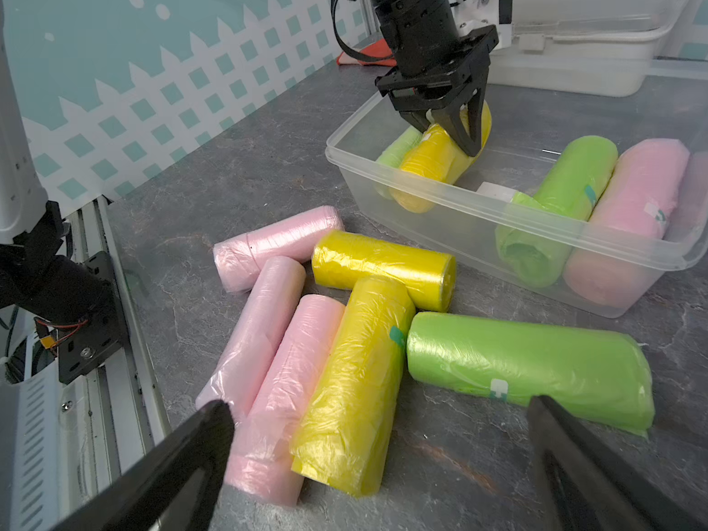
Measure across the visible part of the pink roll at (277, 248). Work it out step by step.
Real size ≈ 13.8 cm
Edge pixels: (218, 271), (342, 224)
Size in the image = √((342 − 218)² + (271 − 224)²) = 133 px
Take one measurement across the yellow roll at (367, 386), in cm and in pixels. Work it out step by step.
Real size ≈ 5.4 cm
Edge pixels: (321, 377), (397, 392)
Size in the image = √((397 − 321)² + (392 − 377)²) = 77 px
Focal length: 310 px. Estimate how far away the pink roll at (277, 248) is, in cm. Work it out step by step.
Depth = focal length × real size ÷ size in the image = 310 × 13.8 ÷ 133 = 32.2 cm
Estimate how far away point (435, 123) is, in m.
0.32
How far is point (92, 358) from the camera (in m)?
0.33
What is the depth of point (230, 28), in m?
0.63
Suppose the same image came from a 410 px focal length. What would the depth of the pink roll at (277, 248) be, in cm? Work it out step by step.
Depth = focal length × real size ÷ size in the image = 410 × 13.8 ÷ 133 = 42.5 cm
